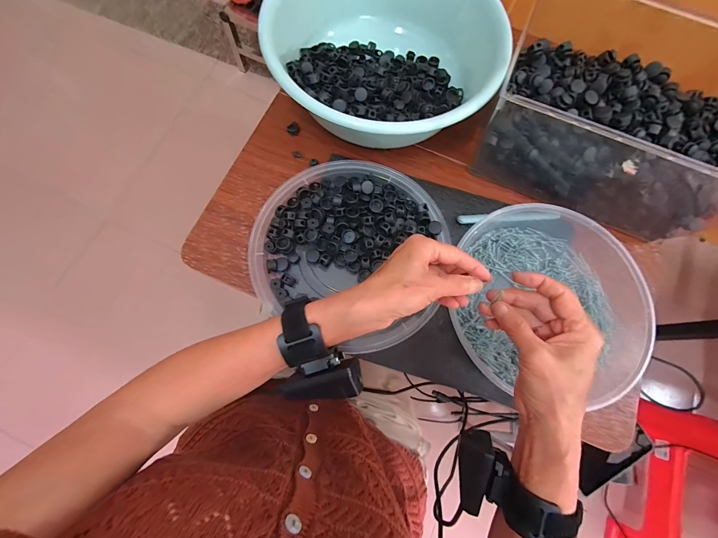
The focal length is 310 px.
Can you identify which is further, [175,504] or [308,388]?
[308,388]

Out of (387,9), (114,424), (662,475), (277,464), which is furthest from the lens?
(662,475)

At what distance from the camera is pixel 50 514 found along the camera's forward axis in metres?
0.17

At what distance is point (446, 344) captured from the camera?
1.205 ft

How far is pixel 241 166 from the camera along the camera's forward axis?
0.42 metres

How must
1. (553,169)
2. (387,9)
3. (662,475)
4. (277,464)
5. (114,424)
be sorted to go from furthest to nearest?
(662,475), (387,9), (553,169), (277,464), (114,424)

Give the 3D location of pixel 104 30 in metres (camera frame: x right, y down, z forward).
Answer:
(-0.962, -0.902, 1.177)

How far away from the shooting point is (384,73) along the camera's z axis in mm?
425

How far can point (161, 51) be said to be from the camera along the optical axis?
4.015 ft

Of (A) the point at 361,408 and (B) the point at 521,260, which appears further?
(A) the point at 361,408

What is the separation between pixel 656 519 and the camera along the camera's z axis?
2.301 feet

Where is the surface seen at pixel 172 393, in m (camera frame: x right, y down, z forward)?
(-0.145, 0.097, 0.242)

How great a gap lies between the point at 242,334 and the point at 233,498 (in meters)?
0.11

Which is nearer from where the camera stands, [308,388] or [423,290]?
[423,290]

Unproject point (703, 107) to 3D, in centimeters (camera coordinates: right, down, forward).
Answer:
(42.0, -19.7, 37.9)

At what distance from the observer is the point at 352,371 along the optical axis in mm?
273

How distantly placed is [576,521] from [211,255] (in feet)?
1.40

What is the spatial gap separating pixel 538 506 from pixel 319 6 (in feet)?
1.94

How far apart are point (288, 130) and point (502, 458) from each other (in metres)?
0.46

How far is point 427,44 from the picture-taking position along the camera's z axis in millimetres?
458

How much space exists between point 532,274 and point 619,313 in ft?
0.61

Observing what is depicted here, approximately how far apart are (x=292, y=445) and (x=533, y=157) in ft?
1.36

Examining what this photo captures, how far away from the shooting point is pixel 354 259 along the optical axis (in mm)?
369
